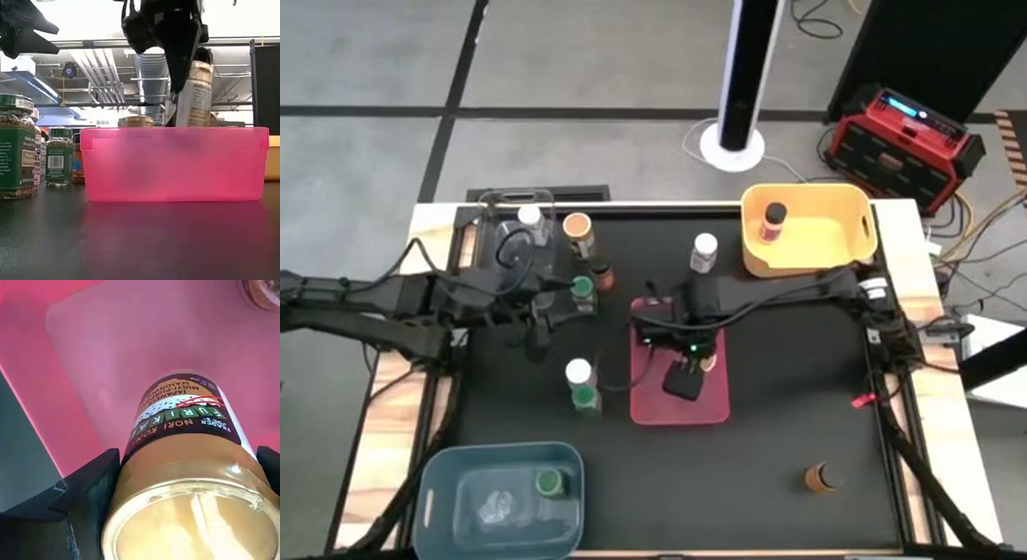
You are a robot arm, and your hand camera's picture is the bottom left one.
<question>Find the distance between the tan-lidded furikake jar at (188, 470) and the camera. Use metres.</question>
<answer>Depth: 0.070 metres.</answer>
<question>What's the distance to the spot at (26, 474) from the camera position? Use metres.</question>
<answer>Roughly 0.285 metres.</answer>
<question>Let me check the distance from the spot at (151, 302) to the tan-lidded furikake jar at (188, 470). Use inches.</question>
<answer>The distance is about 6.8 inches.</answer>
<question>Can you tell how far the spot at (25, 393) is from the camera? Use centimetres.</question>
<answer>About 17.6 centimetres.</answer>
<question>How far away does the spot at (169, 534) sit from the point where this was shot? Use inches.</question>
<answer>Maybe 3.0 inches.</answer>
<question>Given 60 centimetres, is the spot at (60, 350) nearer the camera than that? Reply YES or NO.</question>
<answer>YES</answer>
